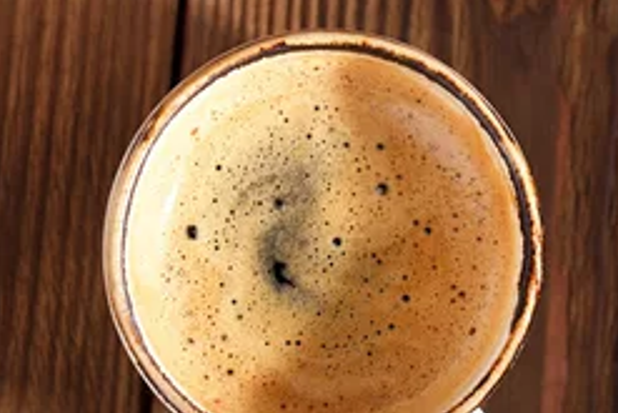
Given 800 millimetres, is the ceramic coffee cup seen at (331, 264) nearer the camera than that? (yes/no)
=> yes
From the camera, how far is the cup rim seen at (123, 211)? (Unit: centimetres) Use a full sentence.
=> From where the picture was taken, the cup rim seen at (123, 211) is about 45.6 centimetres away.
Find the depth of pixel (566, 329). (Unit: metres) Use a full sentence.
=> Measured from the camera, pixel (566, 329) is 0.496 metres away.
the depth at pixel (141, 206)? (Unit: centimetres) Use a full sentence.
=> From where the picture was taken, pixel (141, 206) is about 46.2 centimetres away.
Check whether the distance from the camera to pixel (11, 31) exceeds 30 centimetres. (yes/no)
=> yes
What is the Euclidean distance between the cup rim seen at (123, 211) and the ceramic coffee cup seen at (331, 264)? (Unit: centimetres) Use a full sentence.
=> distance from the cup rim seen at (123, 211) to the ceramic coffee cup seen at (331, 264) is roughly 4.8 centimetres
